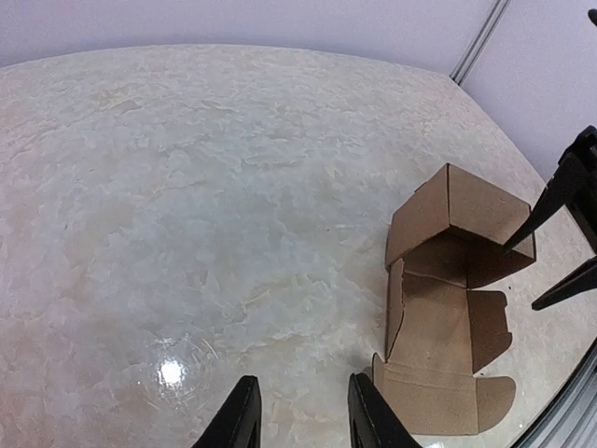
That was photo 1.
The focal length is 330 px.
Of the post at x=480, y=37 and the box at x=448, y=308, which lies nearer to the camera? the box
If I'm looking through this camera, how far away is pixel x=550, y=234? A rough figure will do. 0.46 m
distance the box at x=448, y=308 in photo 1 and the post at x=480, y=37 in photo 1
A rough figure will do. 0.78 m
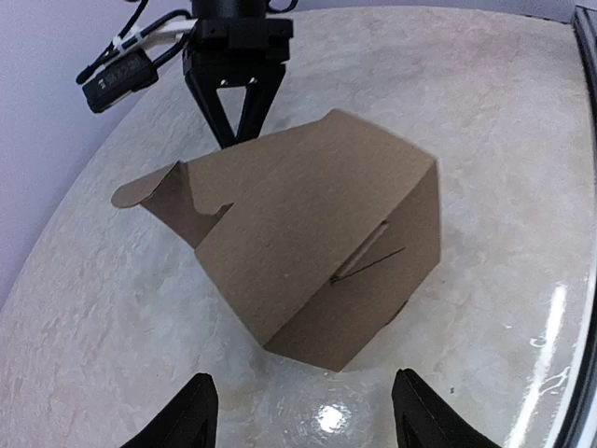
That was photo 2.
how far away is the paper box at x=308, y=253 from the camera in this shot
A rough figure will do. 0.12 m
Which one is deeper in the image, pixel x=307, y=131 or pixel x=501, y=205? pixel x=501, y=205
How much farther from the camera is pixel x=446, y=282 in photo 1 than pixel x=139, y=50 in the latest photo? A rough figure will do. 0.15 m
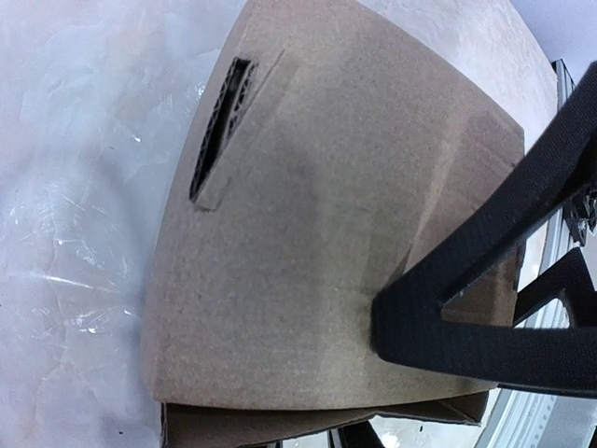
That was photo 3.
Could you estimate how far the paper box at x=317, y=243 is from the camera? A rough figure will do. 0.07 m
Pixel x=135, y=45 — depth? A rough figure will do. 0.11 m
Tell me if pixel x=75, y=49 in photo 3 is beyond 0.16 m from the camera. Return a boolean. false
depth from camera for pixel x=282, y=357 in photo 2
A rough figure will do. 0.22 m
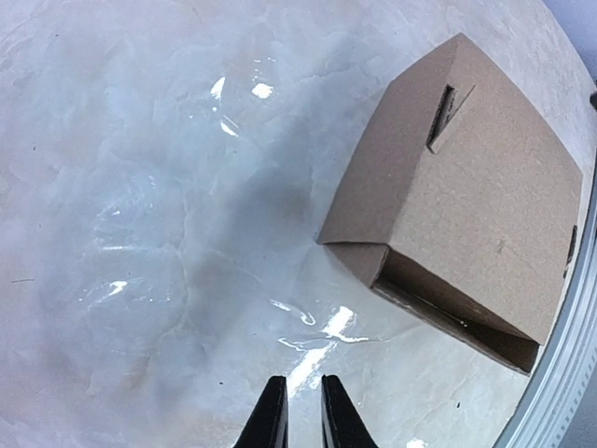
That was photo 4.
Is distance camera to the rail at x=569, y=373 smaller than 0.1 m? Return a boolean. false
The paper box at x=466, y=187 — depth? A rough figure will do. 0.10 m
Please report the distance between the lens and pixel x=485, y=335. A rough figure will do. 0.13 m
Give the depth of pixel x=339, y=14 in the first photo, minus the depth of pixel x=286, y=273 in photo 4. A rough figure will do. 0.42 m
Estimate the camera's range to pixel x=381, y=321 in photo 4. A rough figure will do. 0.16 m
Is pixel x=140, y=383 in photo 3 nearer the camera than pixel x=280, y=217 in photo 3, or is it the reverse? pixel x=280, y=217 in photo 3
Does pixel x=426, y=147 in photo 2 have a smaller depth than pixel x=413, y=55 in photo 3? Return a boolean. false
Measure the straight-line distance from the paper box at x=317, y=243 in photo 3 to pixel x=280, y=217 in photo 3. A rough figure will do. 0.01 m
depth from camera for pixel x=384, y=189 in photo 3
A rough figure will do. 0.07 m
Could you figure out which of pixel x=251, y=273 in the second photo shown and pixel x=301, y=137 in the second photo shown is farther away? pixel x=301, y=137 in the second photo shown
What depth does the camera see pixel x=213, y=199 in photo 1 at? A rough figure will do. 0.32 m
